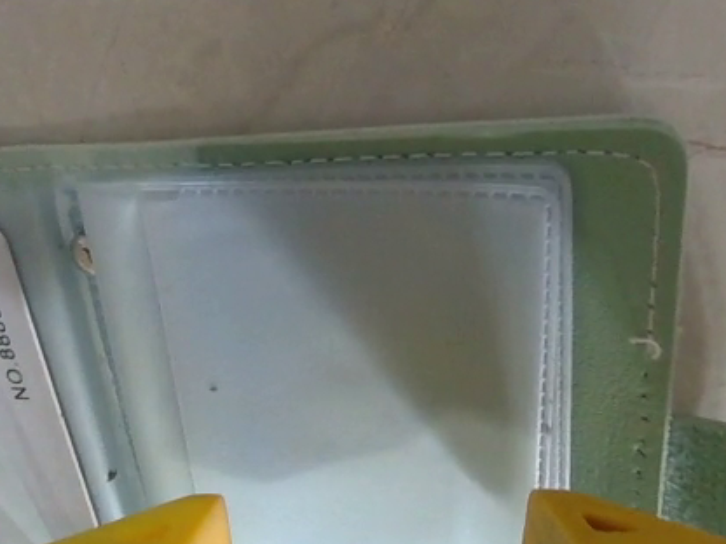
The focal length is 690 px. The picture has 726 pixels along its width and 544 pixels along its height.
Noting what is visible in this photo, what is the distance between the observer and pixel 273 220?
0.287ft

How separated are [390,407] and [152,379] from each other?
35mm

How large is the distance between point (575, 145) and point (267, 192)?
1.47 inches

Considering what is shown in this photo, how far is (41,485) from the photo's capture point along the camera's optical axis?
0.110m

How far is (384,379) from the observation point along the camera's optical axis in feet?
0.305

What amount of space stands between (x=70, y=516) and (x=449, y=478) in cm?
6.3

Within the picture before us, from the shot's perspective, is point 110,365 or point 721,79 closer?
point 721,79

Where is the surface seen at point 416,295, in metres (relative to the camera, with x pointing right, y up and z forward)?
(0.007, -0.003, 0.088)

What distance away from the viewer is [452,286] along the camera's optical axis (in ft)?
0.282

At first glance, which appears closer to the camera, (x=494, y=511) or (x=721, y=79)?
(x=721, y=79)

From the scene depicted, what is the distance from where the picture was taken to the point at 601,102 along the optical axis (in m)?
0.081

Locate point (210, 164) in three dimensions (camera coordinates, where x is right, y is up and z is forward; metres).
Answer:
(-0.019, 0.014, 0.087)

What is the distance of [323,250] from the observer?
0.088 m

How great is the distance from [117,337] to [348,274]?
3.6cm

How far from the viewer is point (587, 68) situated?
80mm

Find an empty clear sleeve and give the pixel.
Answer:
[356, 358]

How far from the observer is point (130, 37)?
9.0cm
